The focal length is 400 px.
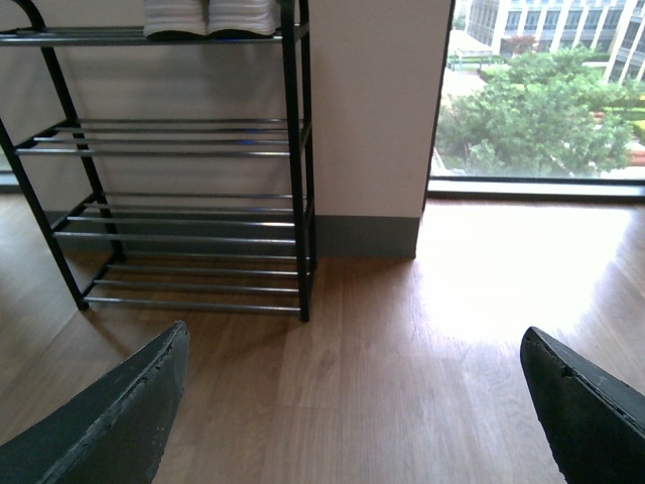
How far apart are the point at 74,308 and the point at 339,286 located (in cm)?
57.2

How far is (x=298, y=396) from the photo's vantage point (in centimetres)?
67.4

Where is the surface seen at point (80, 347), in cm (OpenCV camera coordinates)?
(-46.4, 19.3, 76.2)

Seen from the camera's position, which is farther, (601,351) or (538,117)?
(538,117)

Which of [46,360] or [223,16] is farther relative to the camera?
[46,360]

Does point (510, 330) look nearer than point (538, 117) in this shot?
Yes

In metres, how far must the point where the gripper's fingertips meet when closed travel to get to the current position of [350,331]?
0.71

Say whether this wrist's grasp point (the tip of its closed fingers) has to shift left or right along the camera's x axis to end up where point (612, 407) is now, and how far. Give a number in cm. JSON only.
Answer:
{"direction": "right", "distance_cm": 4.4}

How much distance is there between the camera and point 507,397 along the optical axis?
0.67 meters

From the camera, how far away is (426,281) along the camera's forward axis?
912mm

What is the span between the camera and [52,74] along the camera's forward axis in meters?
0.74

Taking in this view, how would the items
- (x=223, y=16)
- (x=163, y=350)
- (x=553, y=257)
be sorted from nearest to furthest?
1. (x=163, y=350)
2. (x=223, y=16)
3. (x=553, y=257)

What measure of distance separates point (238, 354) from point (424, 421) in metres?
0.35

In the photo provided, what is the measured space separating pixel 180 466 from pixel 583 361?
2.085 feet

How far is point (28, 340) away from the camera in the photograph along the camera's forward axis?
779mm

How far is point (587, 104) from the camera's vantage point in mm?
1135

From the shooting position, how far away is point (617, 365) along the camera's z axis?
72.2 centimetres

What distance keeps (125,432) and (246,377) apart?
672 mm

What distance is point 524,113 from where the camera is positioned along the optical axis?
1159 mm

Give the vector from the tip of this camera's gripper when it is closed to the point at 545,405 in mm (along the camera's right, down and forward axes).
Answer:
(42, 13, -12)

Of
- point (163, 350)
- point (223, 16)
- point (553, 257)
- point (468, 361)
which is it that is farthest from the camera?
point (553, 257)

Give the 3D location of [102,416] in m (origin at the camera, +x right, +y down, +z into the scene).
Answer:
(-0.037, 0.028, 0.067)

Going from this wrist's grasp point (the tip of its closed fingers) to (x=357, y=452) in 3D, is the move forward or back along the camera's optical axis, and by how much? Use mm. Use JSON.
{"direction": "forward", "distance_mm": 497}

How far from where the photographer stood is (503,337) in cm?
77.5

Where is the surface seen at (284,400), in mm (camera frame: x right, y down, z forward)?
(-63, 257, 669)

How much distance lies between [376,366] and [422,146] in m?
0.45

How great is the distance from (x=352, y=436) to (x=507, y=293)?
48.3 cm
